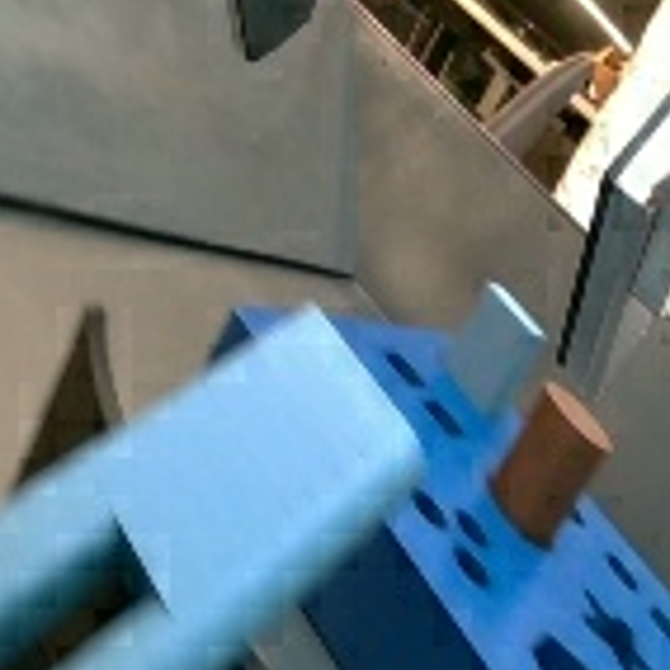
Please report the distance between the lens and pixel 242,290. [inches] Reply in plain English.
Pixel 242,290 is at a depth of 19.7 inches.
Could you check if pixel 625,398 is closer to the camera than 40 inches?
Yes
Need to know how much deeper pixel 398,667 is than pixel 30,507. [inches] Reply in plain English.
The camera's distance to pixel 398,667 is greater than its distance to pixel 30,507 by 4.5 inches.
